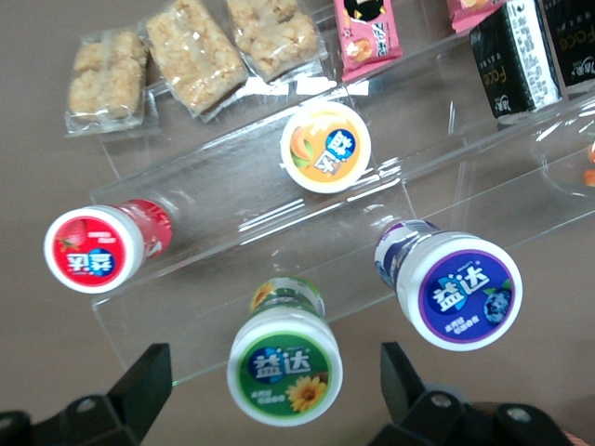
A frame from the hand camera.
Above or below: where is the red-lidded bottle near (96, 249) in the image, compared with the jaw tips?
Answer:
above
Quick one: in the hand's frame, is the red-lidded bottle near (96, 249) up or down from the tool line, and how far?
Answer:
2.9 centimeters up
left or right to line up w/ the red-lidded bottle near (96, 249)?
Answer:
left
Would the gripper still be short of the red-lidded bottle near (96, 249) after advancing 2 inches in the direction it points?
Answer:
yes
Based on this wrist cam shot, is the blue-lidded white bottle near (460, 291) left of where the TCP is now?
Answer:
no
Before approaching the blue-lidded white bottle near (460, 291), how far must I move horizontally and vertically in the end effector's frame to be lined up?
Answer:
8.3 centimeters right, then 2.1 centimeters up
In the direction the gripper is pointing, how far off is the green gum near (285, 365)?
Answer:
approximately 1.0 centimeters
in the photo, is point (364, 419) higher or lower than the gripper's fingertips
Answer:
lower
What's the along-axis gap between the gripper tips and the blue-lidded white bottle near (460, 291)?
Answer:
approximately 1.2 centimeters
